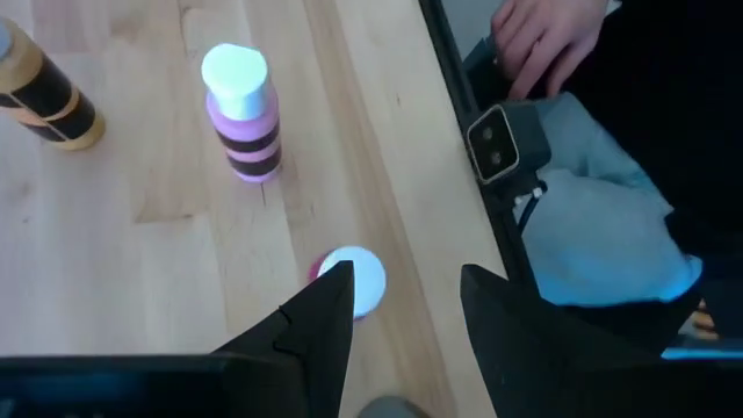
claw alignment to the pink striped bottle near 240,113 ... left 2.8 inches and up 1.6 inches
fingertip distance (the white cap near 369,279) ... 1.6 inches
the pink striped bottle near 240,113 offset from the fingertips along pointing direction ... 3.0 inches
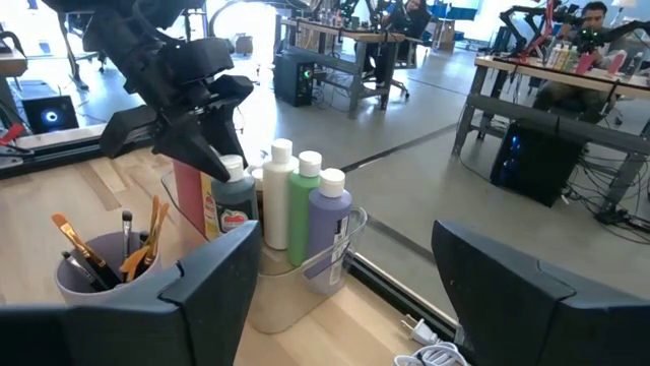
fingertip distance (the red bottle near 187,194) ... 14.9 inches
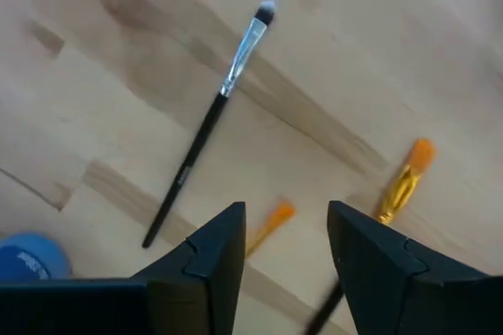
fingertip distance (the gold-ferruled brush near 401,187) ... 3.6 inches
